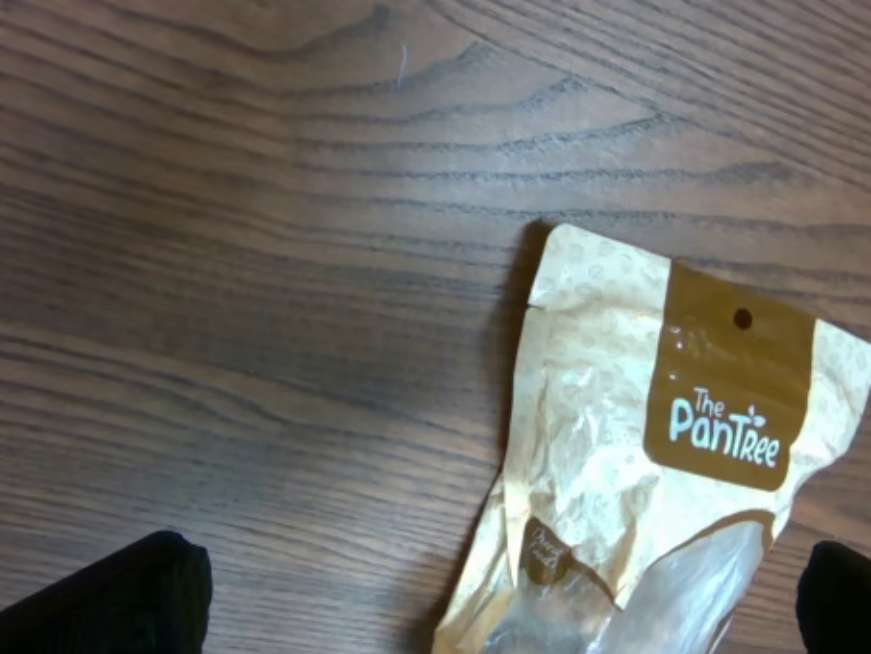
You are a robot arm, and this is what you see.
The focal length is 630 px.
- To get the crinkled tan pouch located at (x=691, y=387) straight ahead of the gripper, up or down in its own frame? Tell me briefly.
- It's down.
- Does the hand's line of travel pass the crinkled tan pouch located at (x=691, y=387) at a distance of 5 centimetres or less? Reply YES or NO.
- NO
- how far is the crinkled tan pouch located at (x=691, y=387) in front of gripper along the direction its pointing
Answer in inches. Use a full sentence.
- Measured along the approach axis, the fingertips are short of the crinkled tan pouch located at (x=691, y=387) by 4.2 inches.
